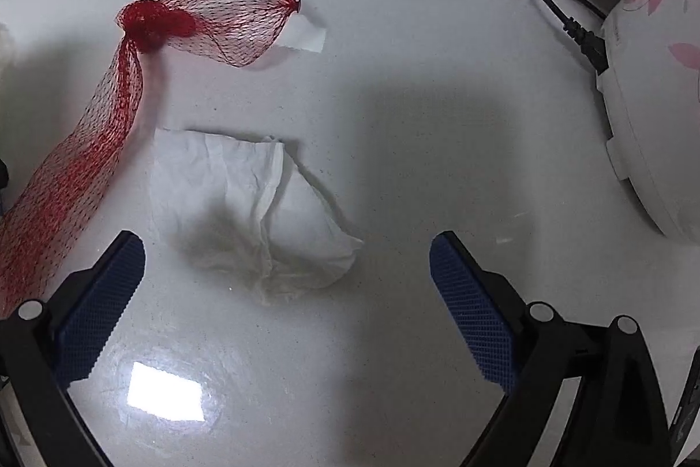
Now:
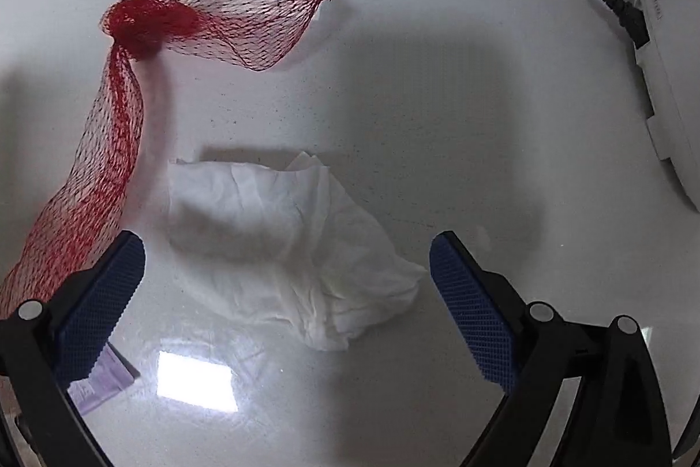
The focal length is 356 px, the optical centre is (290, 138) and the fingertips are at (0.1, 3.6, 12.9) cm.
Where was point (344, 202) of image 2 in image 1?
[296, 174]
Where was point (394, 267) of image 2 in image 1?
[332, 236]
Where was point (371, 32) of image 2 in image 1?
[338, 45]
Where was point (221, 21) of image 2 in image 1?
[211, 24]
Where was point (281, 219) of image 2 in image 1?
[240, 180]
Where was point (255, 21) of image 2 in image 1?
[237, 25]
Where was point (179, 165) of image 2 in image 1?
[164, 131]
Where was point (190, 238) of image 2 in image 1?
[166, 193]
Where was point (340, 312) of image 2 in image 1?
[284, 273]
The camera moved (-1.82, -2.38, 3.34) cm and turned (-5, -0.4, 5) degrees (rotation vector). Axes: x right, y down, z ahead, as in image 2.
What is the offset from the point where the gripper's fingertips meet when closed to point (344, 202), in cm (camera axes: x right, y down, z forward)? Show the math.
In image 1: (296, 174)
Lens distortion: small
Without the rotation = (296, 174) rotated by (5, 0.4, -5) degrees = (300, 142)
Parallax in y = 142 - 202 = -60 px
Pixels from centre = 142 - 138 = 4 px
Depth = (focal length * move down - pixels from centre * move ahead) / parallax = (356 * (-2.38) - 4 * 3.34) / (-60) = (-847.28 - 13.36) / (-60) = -860.64 / (-60) = 14.3 cm
Right of the camera = (x - centre x) * depth / focal length = (344 - 290) * 14.3 / 356 = 2.2 cm
Down from the camera = (y - centre y) * depth / focal length = (202 - 138) * 14.3 / 356 = 2.6 cm
From the fingertips = (right, down, depth) - fingertips = (2.2, 2.6, 14.3) - (0.1, 3.6, 12.9) = (2.1, -1.0, 1.4) cm
Between the fingers? no
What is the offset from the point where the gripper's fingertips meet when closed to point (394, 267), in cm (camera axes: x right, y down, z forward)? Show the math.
In image 1: (332, 236)
Lens distortion: too large to triangulate
Estimated depth ≈ 14.0 cm
Right of the camera ≈ 4.4 cm
Down from the camera ≈ 5.5 cm
From the fingertips = (right, down, depth) - fingertips = (4.4, 5.5, 14.0) - (0.1, 3.6, 12.9) = (4.3, 1.9, 1.1) cm
Between the fingers? no
